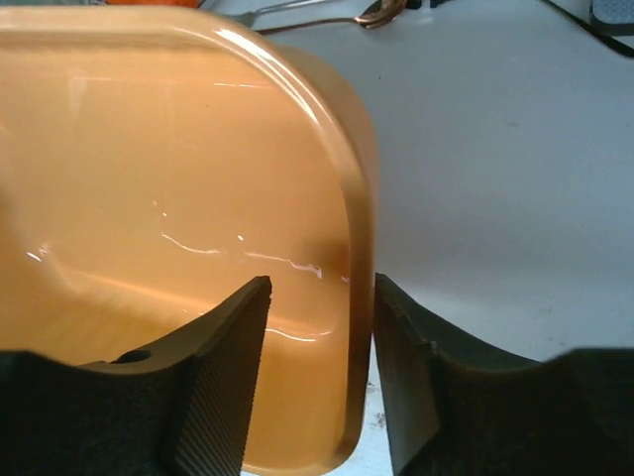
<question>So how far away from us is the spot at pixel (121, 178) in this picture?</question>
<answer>around 196 millimeters</answer>
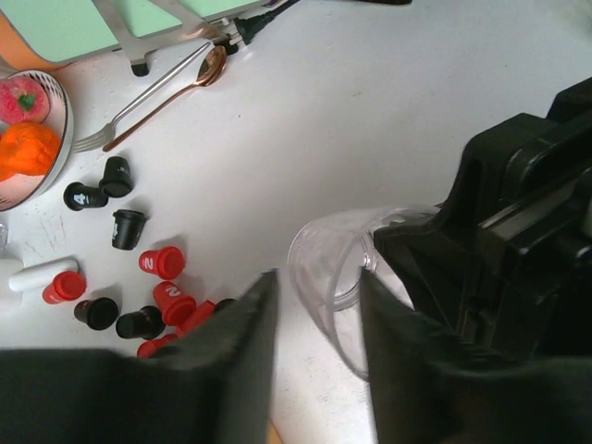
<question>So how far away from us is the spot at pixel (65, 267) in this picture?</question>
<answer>around 445 millimeters</answer>
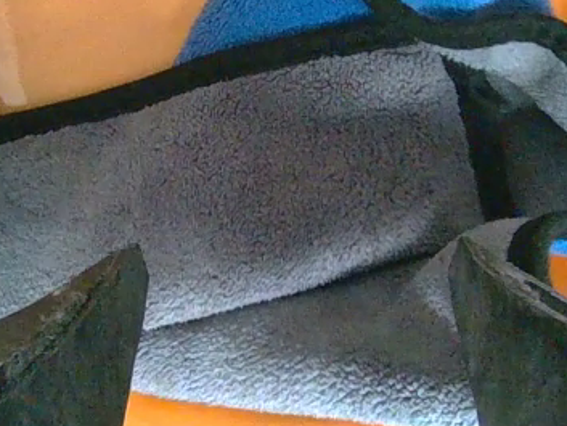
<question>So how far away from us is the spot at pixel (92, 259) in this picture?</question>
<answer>around 180 millimeters</answer>
